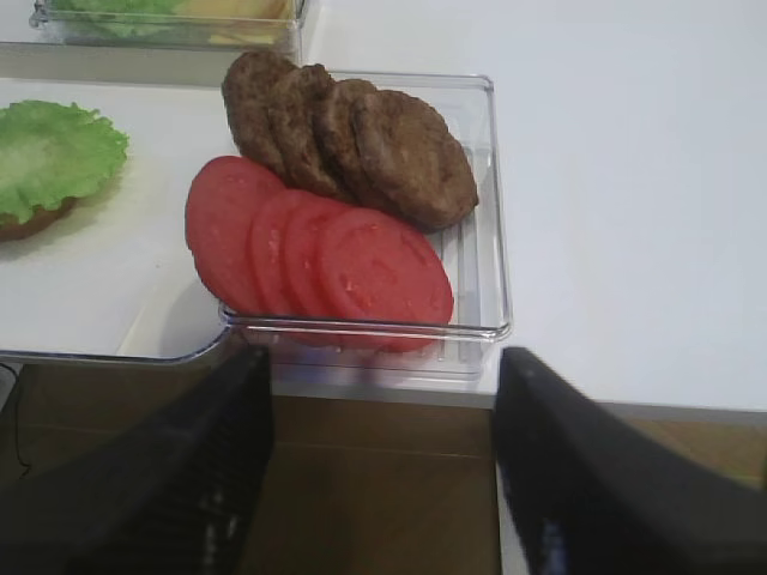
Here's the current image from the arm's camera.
* **TCP lateral offset to the tomato at [233, 186] (centimeters):** left: 7.2
* **the tomato at [233, 186] distance along gripper axis (centimeters):** 17.2
* **the tomato at [233, 186] height off gripper centerline, wrist view (centimeters):** up: 0.2
